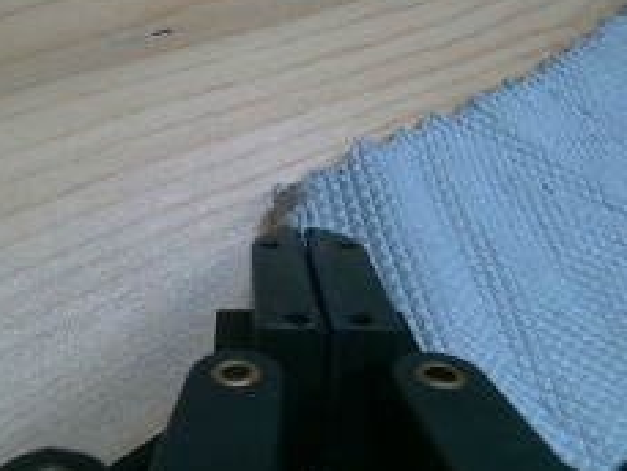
camera depth of the spot at x=368, y=469 (centimetres) = 8.0
camera depth of the spot at x=217, y=382 (centimetres) = 6.7
camera depth of the spot at x=168, y=17 (centimetres) = 14.7
camera depth of the spot at x=316, y=135 (centimetres) = 14.1
